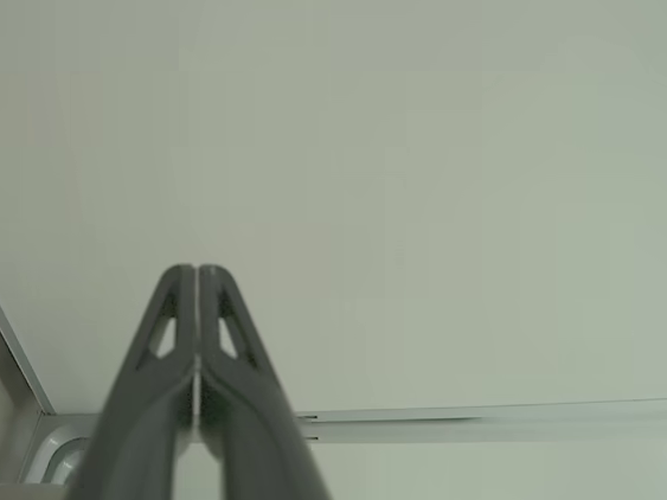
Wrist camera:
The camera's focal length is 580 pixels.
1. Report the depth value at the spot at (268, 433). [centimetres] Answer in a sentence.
The spot at (268, 433) lies at roughly 7.1 centimetres from the camera.
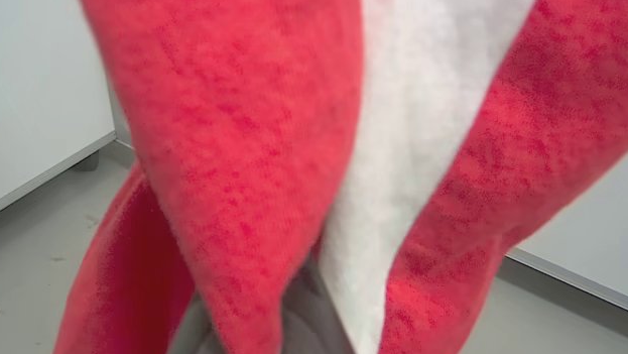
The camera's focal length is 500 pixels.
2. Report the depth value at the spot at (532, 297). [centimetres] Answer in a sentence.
The spot at (532, 297) lies at roughly 73.3 centimetres from the camera.
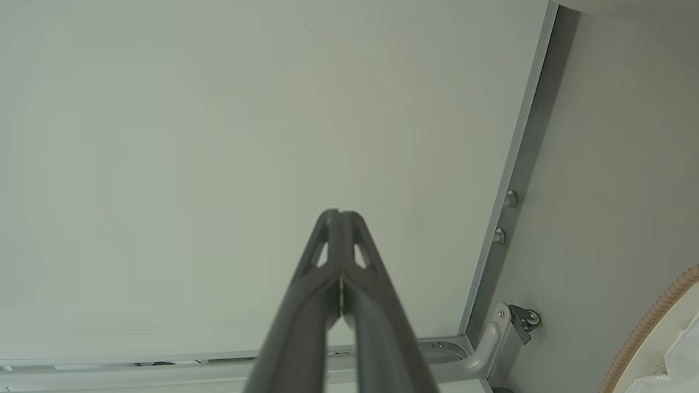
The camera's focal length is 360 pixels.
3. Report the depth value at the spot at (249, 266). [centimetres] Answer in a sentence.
The spot at (249, 266) lies at roughly 76.6 centimetres from the camera.
